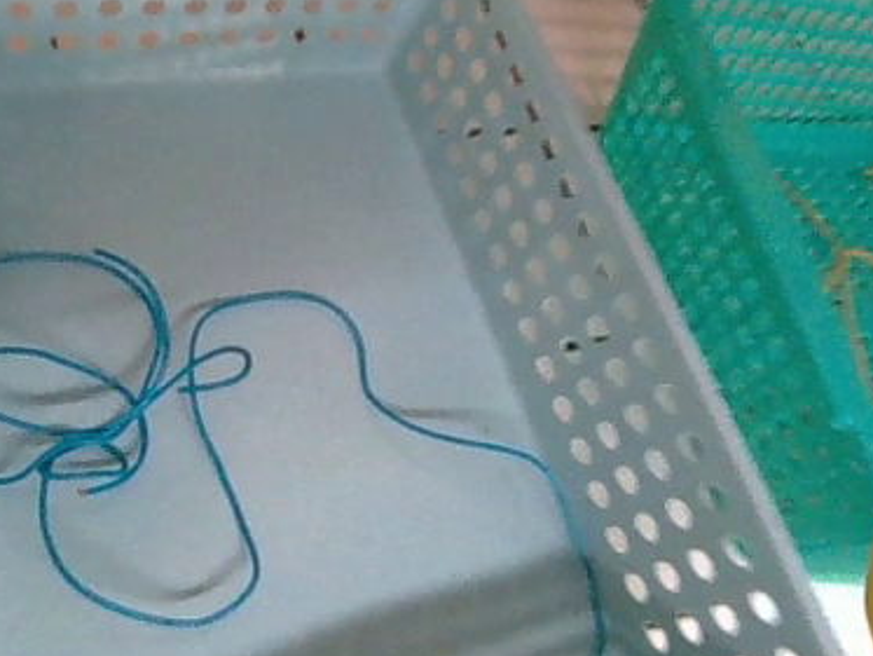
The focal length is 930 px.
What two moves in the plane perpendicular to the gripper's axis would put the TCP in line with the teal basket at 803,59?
18.2 cm to the right, 4.7 cm down.
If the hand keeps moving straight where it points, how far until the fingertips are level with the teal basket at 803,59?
About 34.0 cm.
